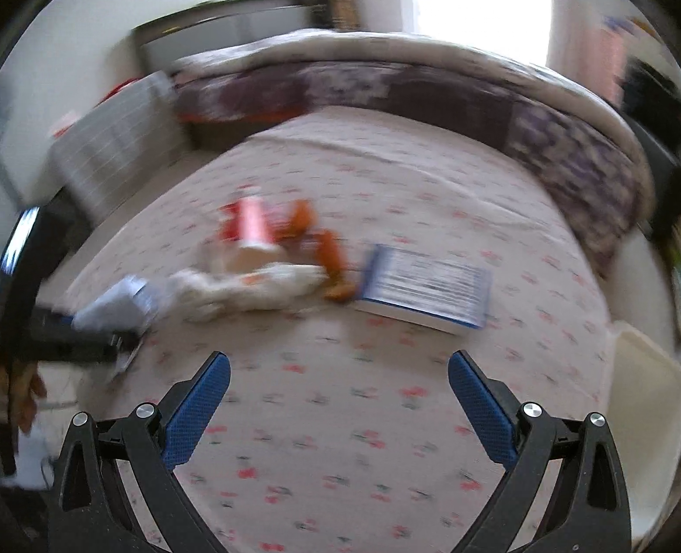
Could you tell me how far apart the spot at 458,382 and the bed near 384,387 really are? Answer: 3.3 in.
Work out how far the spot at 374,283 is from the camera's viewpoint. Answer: 7.9 in.
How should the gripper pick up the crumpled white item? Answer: Pinch it gently, then lift slowly.
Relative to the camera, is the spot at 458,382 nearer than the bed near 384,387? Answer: Yes.
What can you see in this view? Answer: Gripper jaws, a patterned cloth, a printed box, a red-and-white item, orange-brown items, a crumpled white item, another gripper, and bedding.
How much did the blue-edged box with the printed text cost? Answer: Can't tell from the photo.
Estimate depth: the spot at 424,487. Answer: 4.9 in.
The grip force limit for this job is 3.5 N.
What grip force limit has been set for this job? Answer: The grip force limit is 3.5 N.
